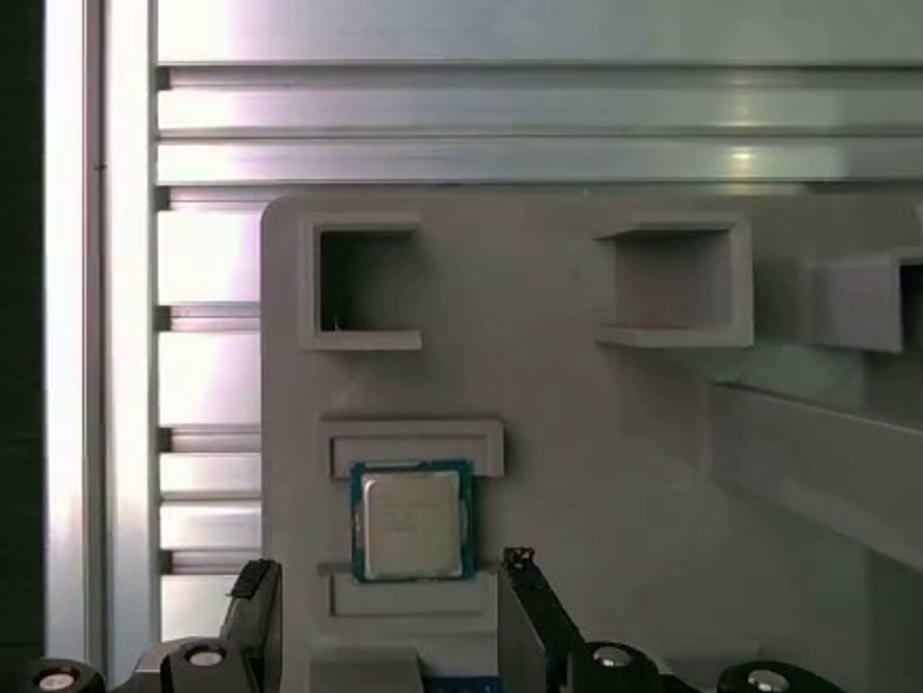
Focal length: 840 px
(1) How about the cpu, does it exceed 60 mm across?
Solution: No
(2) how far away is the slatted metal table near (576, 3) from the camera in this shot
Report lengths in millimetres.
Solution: About 280 mm
